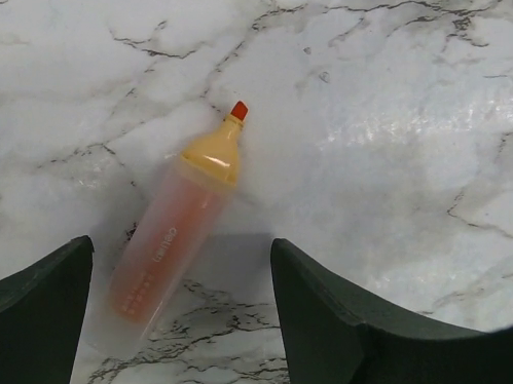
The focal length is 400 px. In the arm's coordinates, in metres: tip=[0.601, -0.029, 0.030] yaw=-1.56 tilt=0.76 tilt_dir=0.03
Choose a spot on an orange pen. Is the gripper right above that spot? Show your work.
Orange pen: pixel (174, 227)
Going straight down, the gripper lands at: (181, 248)
Offset right in the image ≈ -0.002 m
Offset up in the image ≈ 0.009 m
Image right, in the arm's axes = (cos(yaw), sin(yaw)) = (cos(-1.56), sin(-1.56)) = (0.011, -1.000)
Image up, in the arm's axes = (-sin(yaw), cos(yaw)) = (1.000, 0.011)
Move = offset right * image right + offset up * image up = -0.002 * (0.011, -1.000) + 0.009 * (1.000, 0.011) = (0.009, 0.002) m
Target = tip + move = (0.601, -0.029) + (0.009, 0.002) = (0.610, -0.027) m
Length of the move = sqrt(0.009^2 + 0.002^2) = 0.009 m
Lined up (within 0.02 m)? 0.009 < 0.02, so yes
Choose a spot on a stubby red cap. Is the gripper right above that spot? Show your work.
Stubby red cap: pixel (241, 110)
Going straight down, the gripper lands at: (181, 248)
Offset right in the image ≈ 0.022 m
Offset up in the image ≈ 0.051 m
Image right, in the arm's axes = (cos(yaw), sin(yaw)) = (cos(-1.56), sin(-1.56)) = (0.011, -1.000)
Image up, in the arm's axes = (-sin(yaw), cos(yaw)) = (1.000, 0.011)
Move = offset right * image right + offset up * image up = 0.022 * (0.011, -1.000) + 0.051 * (1.000, 0.011) = (0.051, -0.021) m
Target = tip + move = (0.601, -0.029) + (0.051, -0.021) = (0.652, -0.050) m
Length of the move = sqrt(0.051^2 + (-0.021)^2) = 0.055 m
Lined up (within 0.02 m)? 0.055 >= 0.02, so no
